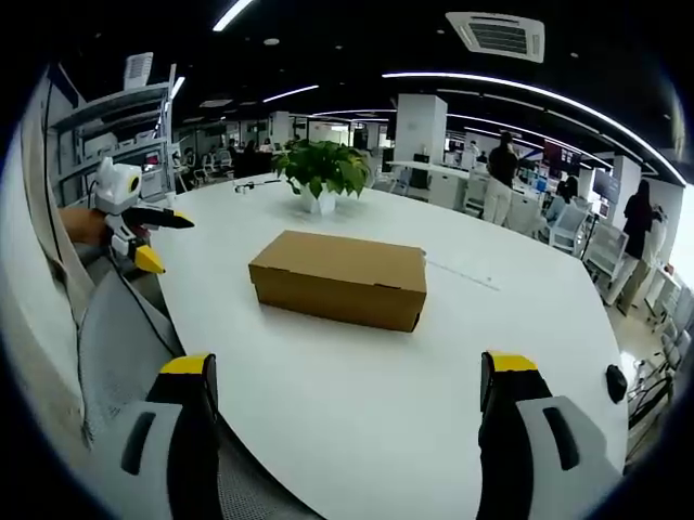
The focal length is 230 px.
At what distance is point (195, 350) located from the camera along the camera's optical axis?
29.3cm

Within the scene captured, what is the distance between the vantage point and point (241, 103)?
4.952 m

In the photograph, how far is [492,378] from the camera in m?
0.071

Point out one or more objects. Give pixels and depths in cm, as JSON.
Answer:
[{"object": "shoe box", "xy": [342, 278], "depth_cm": 34.5}]

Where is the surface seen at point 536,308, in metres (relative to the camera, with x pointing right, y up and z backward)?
(0.458, -0.127, -0.406)

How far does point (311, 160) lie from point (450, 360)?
28.16 inches

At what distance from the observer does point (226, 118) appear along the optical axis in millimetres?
5020

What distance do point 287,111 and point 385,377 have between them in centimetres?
725.1

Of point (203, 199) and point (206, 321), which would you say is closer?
point (206, 321)

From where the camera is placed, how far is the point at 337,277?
0.347 m

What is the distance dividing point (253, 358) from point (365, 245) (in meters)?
0.292

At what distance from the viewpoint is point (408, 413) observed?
0.237m

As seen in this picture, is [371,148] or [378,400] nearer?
[378,400]

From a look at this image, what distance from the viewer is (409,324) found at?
0.360 m

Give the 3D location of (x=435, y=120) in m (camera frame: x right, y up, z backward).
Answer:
(2.107, 3.277, -4.528)

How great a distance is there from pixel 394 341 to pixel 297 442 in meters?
0.219

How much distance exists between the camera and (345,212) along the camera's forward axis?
0.917m

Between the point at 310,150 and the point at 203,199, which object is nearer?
the point at 310,150
